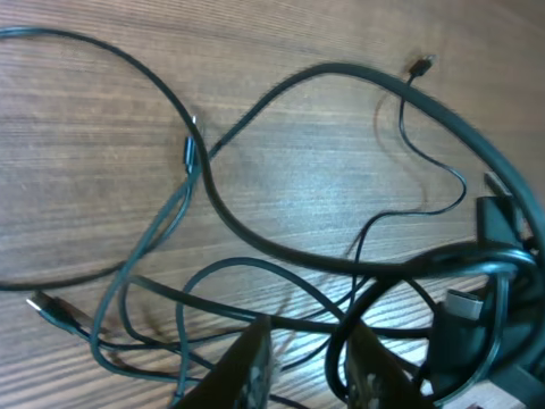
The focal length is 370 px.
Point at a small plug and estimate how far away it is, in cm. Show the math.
Position in the image: (51, 310)
Opposite edges: (34, 293), (74, 333)
Apparent size = sqrt((74 - 34)^2 + (333 - 293)^2) = 57 px
Real size ≈ 3.0 cm
Distance from the camera = focal length * real size / apparent size = 370 * 3.0 / 57 = 19.5 cm
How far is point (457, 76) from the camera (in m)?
0.376
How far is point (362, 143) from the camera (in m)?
0.311
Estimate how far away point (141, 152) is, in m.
0.215
